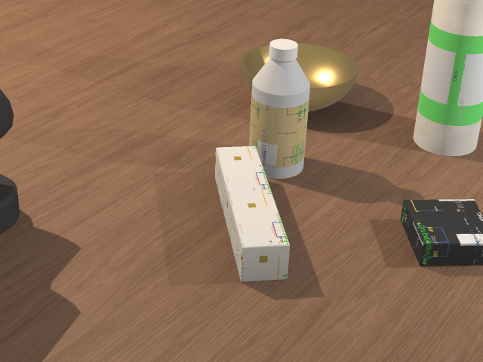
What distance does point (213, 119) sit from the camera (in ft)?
3.684

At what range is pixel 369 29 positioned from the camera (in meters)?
1.409

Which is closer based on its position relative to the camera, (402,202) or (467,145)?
(402,202)

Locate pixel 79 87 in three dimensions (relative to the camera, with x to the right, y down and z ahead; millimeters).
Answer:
(-213, -123, 1189)

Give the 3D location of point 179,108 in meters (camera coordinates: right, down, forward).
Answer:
(-0.079, -0.091, 1.145)

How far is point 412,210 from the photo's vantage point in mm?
908

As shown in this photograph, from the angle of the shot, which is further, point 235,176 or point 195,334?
point 235,176

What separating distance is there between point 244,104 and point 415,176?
0.841ft

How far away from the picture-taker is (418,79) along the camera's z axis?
1252mm

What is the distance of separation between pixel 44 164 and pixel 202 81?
29.2cm

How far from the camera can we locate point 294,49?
94.8cm

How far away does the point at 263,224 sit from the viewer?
852mm

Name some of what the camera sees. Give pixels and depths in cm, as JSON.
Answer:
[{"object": "box", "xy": [444, 231], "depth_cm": 87.7}]

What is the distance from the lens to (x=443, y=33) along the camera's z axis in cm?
100.1

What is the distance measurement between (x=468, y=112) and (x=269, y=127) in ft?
0.785

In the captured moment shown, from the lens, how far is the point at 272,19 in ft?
4.698

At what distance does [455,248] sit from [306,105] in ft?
0.749
